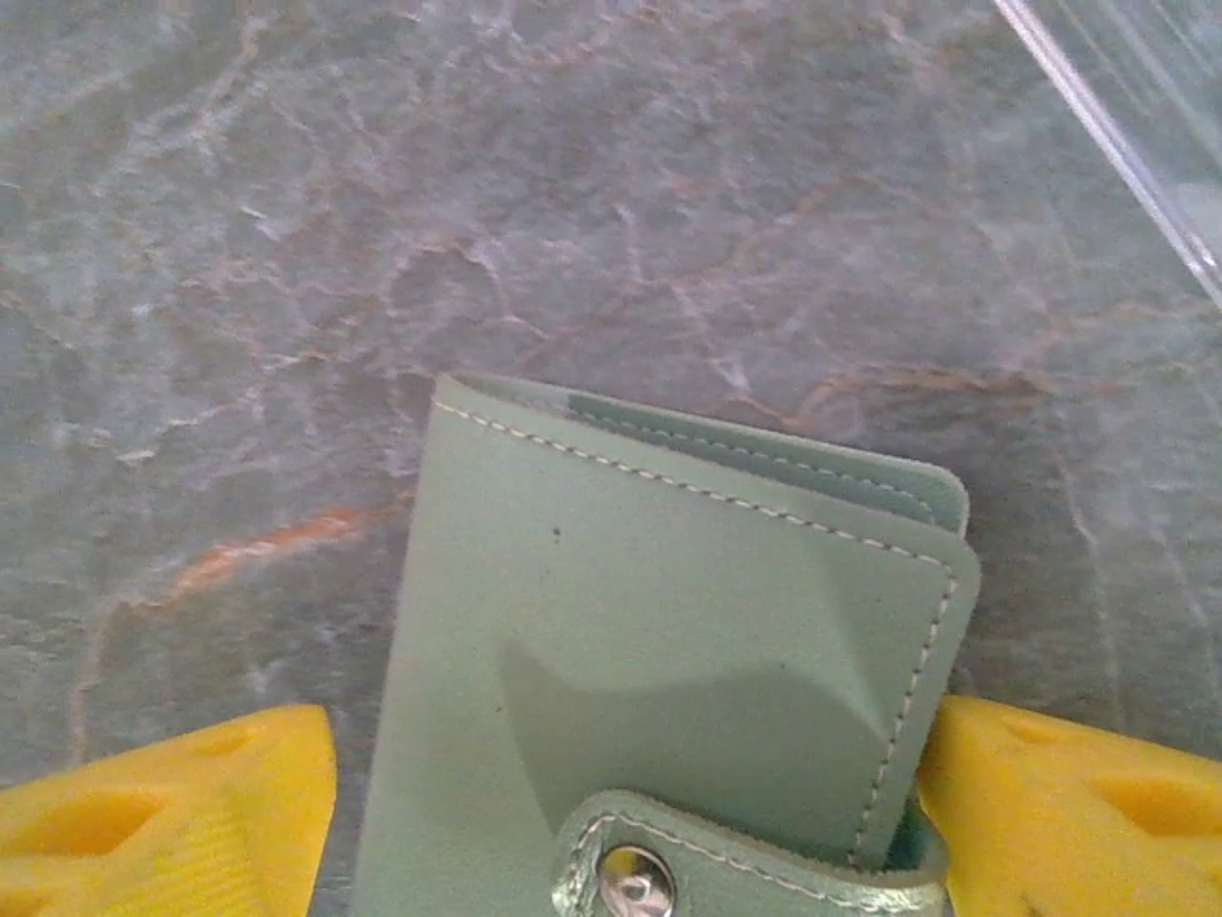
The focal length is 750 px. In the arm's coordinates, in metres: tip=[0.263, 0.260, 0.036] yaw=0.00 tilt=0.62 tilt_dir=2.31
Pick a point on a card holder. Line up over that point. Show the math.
Card holder: pixel (650, 631)
Where the gripper would land: (621, 733)
Offset right in the picture ≈ 0.008 m
Offset up in the picture ≈ 0.016 m
Picture right, in the arm's axes = (cos(yaw), sin(yaw)) = (cos(0.00), sin(0.00)) = (1.000, 0.000)
Picture up, in the arm's axes = (-sin(yaw), cos(yaw)) = (0.000, 1.000)
Move = offset right · picture right + offset up · picture up = 0.008 · (1.000, 0.000) + 0.016 · (0.000, 1.000) = (0.008, 0.016) m
Goal = tip + move = (0.263, 0.260) + (0.008, 0.016) = (0.271, 0.276) m
Distance to move = √(0.008² + 0.016²) = 0.018 m
Lined up to begin with (within 0.02 m)? 0.018 < 0.02, so yes
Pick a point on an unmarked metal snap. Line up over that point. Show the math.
Unmarked metal snap: pixel (634, 883)
Where the gripper would land: (621, 733)
Offset right in the picture ≈ 0.009 m
Offset up in the picture ≈ -0.008 m
Picture right, in the arm's axes = (cos(yaw), sin(yaw)) = (cos(0.00), sin(0.00)) = (1.000, 0.000)
Picture up, in the arm's axes = (-sin(yaw), cos(yaw)) = (0.000, 1.000)
Move = offset right · picture right + offset up · picture up = 0.009 · (1.000, 0.000) + (-0.008) · (0.000, 1.000) = (0.009, -0.008) m
Goal = tip + move = (0.263, 0.260) + (0.009, -0.008) = (0.272, 0.252) m
Distance to move = √(0.009² + (-0.008)²) = 0.012 m
Lined up to begin with (within 0.02 m)? 0.012 < 0.02, so yes
